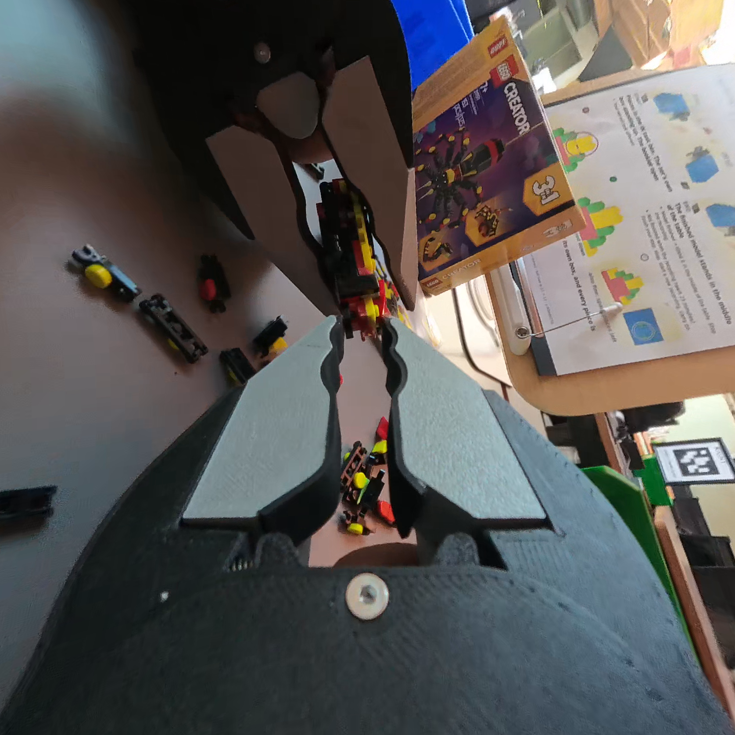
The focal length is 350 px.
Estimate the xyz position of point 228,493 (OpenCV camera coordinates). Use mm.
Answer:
(-27, 24, 68)

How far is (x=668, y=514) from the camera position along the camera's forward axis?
5.019ft

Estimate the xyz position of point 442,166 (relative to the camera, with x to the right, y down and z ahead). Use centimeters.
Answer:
(6.8, -18.5, 31.6)

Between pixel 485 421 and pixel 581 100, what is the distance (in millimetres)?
450

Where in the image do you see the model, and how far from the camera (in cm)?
(345, 242), 15.4 cm

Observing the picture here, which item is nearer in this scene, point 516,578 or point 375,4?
point 516,578

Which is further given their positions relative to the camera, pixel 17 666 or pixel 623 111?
pixel 623 111

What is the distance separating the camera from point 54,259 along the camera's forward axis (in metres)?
0.12

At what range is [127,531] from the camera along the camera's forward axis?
6.2cm

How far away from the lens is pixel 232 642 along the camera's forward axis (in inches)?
1.83

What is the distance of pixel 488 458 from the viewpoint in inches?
3.02

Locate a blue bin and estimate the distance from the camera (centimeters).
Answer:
[413, 0], 32.1 centimeters

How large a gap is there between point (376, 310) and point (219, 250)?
87 mm

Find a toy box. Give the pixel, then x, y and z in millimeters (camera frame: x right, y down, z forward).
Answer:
(485, 169), at (98, -166, 289)

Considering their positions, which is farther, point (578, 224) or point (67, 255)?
point (578, 224)

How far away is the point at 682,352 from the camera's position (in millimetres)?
303

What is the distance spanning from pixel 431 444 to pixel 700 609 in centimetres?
191.5

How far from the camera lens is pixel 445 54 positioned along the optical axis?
36.4 cm

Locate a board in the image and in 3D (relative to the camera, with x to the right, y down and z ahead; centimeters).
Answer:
(674, 214), at (28.5, -14.3, 32.5)

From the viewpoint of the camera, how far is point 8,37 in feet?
0.39

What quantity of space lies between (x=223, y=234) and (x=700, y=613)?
1842 mm
